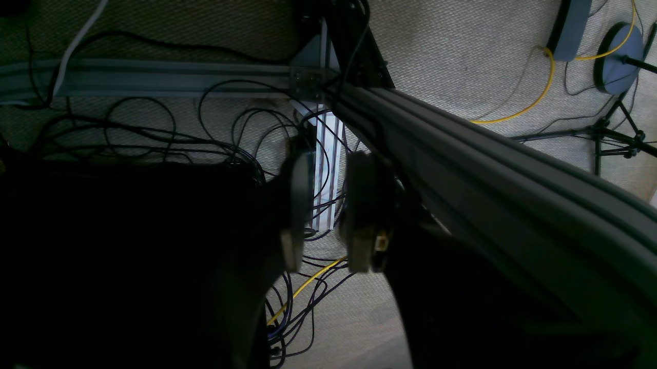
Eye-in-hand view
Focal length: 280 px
So how far away from us is the spot at (225, 59) in this picture? In cm, please.
Answer: 51.3
From the camera's viewpoint, is the spot at (142, 111) closer in than the spot at (441, 113)?
Answer: no
Where along the depth axis is the spot at (343, 115), counting from the camera? In cm, please.
Answer: 35.9
Let me know the depth of the spot at (142, 130). In cm, please.
Answer: 54.9
How much distance separates the camera from the spot at (147, 78)? In cm, please.
Answer: 48.9
In this picture, how far from the camera is the spot at (356, 322)? In cm, please.
Answer: 101.1
